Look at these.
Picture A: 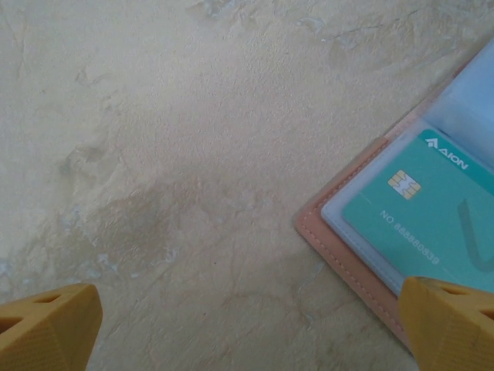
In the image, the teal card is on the right.
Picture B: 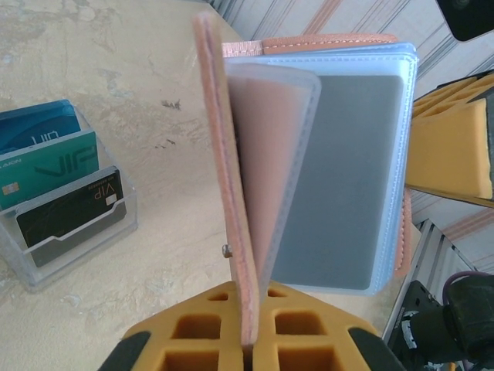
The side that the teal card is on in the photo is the left.
